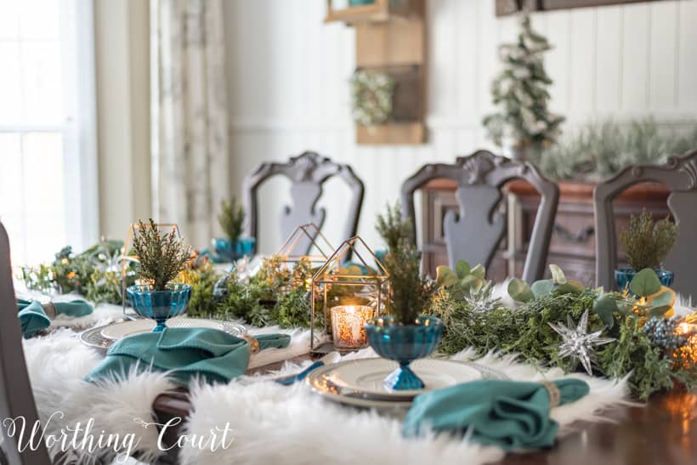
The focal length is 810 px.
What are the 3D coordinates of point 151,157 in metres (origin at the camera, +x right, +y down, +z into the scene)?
(-1.03, -0.39, 4.26)

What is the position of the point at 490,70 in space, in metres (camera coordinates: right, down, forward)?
(0.64, -0.74, 3.70)

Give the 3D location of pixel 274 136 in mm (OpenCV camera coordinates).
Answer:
(-413, -533, 4516)

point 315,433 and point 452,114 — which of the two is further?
point 452,114

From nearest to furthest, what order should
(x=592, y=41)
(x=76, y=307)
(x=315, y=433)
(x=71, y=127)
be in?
(x=315, y=433) → (x=76, y=307) → (x=592, y=41) → (x=71, y=127)

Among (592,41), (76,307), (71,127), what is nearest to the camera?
(76,307)

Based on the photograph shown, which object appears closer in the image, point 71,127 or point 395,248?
point 395,248

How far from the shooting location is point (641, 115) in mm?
3244

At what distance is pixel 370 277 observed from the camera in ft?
5.05

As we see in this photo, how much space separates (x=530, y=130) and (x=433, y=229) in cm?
57

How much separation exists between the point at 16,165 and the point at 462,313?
3061 millimetres

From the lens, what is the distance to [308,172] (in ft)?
9.48

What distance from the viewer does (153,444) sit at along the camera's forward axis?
1.18 meters

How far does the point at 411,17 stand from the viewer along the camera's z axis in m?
3.89

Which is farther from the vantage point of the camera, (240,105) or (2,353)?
(240,105)

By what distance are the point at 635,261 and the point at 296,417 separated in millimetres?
832

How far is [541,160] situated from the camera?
3.19 metres

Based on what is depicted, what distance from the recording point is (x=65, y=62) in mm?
3957

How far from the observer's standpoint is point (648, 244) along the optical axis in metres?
1.55

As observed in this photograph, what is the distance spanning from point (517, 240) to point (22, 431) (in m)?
2.24

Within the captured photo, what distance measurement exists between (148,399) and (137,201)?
3.21 meters

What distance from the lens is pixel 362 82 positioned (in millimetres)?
3990

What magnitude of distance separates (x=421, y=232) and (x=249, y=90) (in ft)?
5.22
